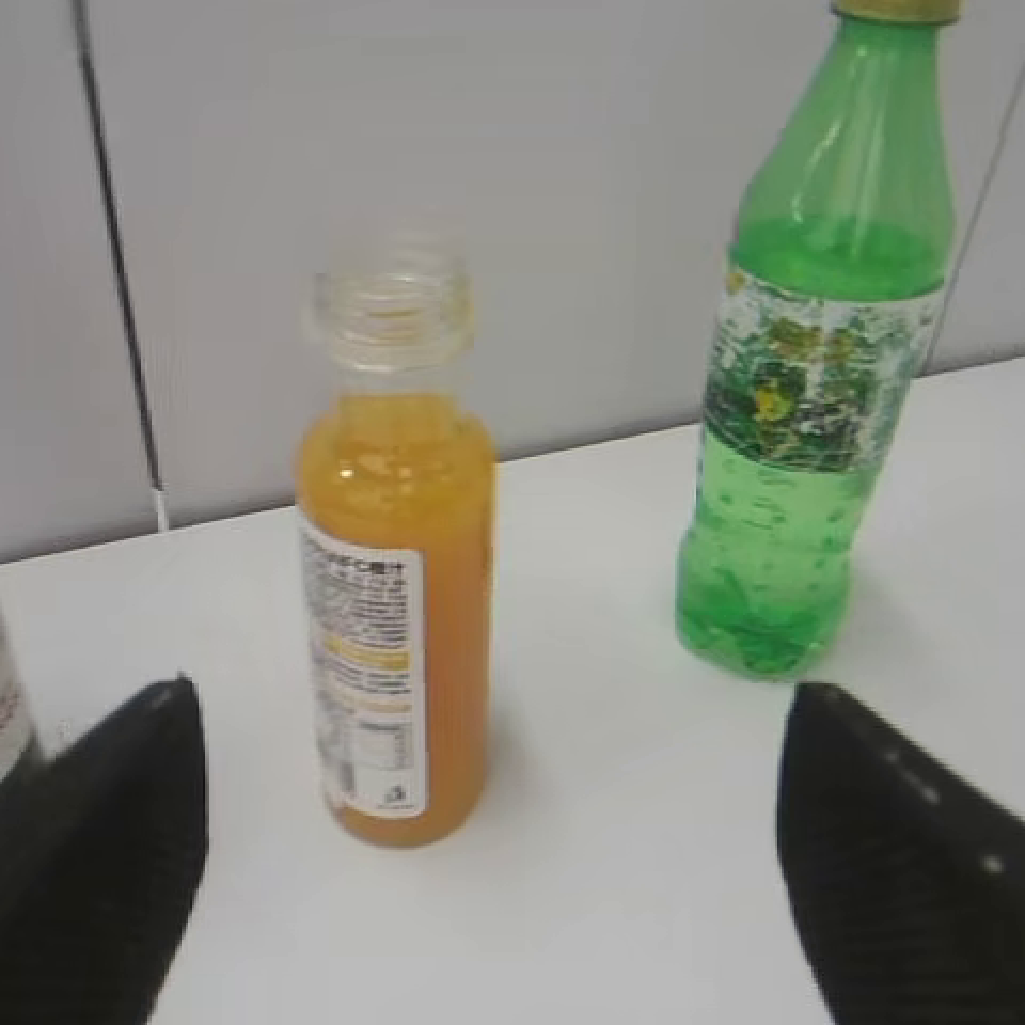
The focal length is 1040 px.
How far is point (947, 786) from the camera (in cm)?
9.4
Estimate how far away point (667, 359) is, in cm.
50.9
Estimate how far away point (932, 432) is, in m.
0.52
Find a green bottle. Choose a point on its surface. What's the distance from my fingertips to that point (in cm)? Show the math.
Where the fingertips would meet: at (491, 766), depth ≈ 12.0 cm
Green bottle: at (838, 261), depth ≈ 28.4 cm
Forward = object depth - fingertip depth = 28.4 - 12.0 = 16.4 cm
Right of the fingertips ≈ 9.6 cm
Down from the fingertips ≈ -9.2 cm
Distance = sqrt(forward^2 + right^2 + down^2) = sqrt(16.4^2 + 9.6^2 + (-9.2)^2) = 21.1 cm
